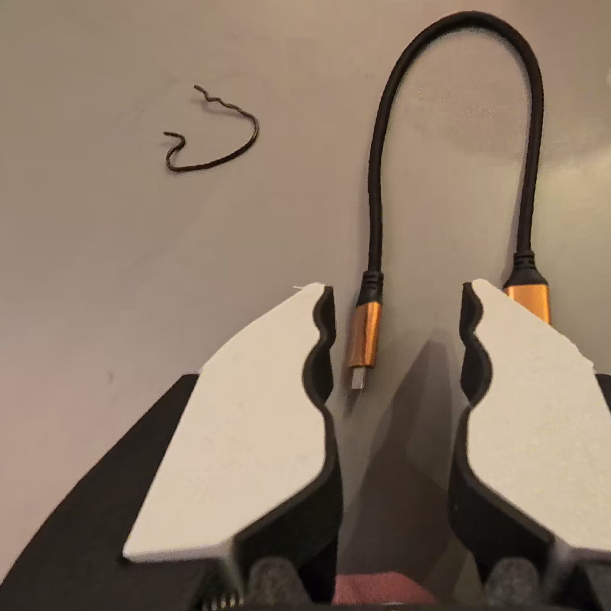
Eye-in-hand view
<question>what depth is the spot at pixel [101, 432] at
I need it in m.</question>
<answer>Close to 0.159 m.</answer>
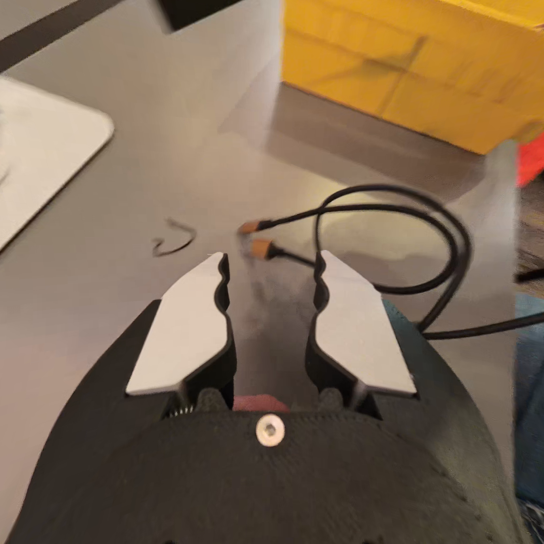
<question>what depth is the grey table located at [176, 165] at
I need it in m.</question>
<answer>Close to 0.226 m.</answer>
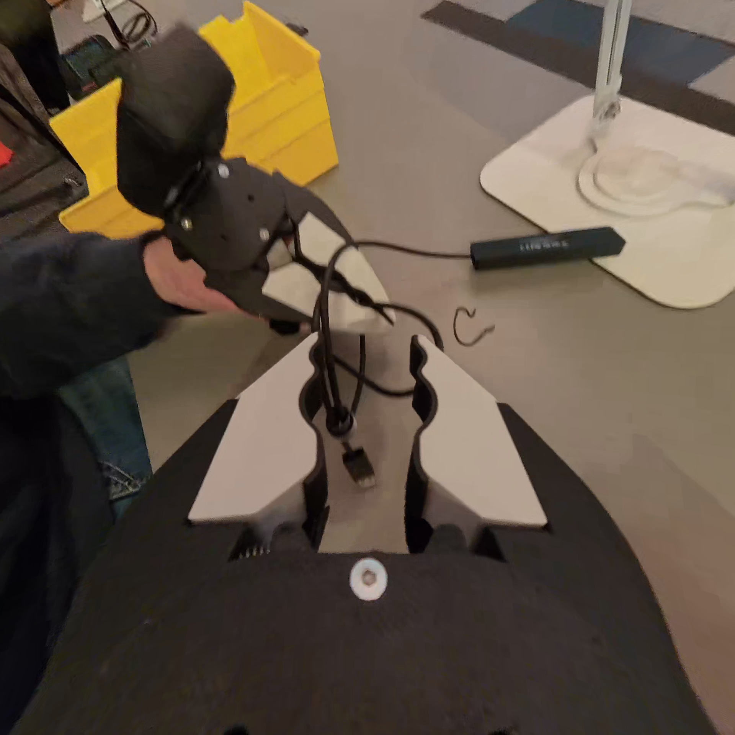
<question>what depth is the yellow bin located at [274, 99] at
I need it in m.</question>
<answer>Close to 0.288 m.</answer>
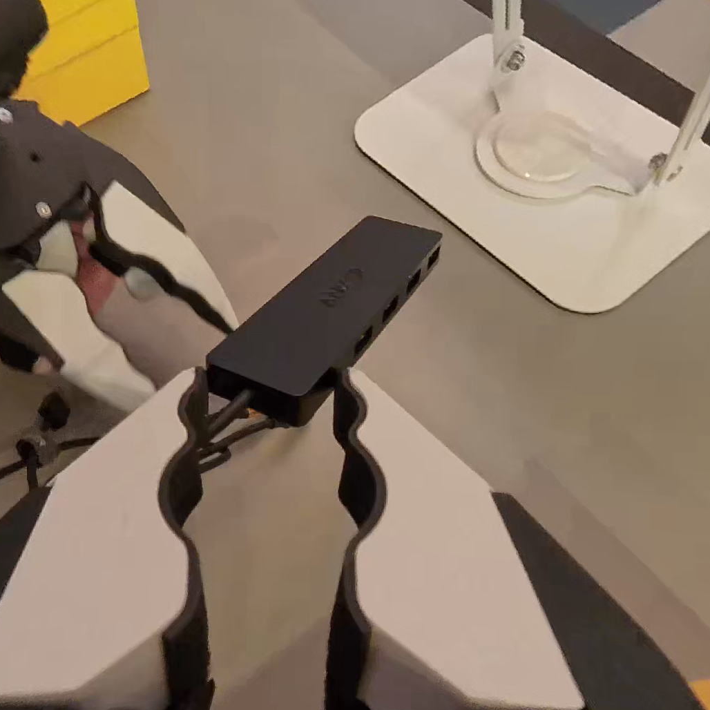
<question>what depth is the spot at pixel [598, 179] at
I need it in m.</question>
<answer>Close to 0.418 m.</answer>
